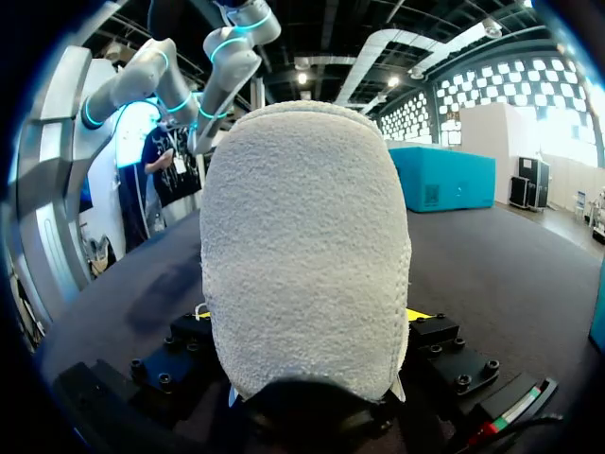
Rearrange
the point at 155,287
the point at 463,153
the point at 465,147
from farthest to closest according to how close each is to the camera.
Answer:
the point at 465,147 → the point at 463,153 → the point at 155,287

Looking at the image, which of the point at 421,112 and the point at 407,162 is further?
the point at 421,112

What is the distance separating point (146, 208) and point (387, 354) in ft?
8.599

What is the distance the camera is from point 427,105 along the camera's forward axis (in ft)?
14.981

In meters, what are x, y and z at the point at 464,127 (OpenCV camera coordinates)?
(3.942, -2.782, 3.598)

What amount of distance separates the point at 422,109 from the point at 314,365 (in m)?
7.121

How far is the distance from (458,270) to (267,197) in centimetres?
22.0

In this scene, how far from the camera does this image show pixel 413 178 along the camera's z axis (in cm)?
38.3

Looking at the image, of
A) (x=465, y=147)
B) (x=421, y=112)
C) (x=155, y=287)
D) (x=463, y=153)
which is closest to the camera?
(x=155, y=287)

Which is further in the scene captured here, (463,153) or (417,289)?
(463,153)

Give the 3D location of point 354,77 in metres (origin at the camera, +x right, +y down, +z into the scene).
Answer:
(1.134, -4.452, 4.347)

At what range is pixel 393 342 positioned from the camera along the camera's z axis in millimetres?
49

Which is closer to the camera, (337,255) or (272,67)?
(337,255)

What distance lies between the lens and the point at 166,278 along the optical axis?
0.205 metres

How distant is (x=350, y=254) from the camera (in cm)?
5.1

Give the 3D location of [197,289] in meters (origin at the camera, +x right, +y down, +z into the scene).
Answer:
(-0.129, 0.063, 0.184)

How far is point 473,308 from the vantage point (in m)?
0.121

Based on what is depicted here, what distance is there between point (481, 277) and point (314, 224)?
214 mm

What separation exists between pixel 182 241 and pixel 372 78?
650.2 cm

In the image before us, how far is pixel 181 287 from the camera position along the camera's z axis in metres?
0.188

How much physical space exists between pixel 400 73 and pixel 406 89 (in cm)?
105.1

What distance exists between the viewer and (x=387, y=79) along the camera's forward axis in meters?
4.416

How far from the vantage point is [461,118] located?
3580mm
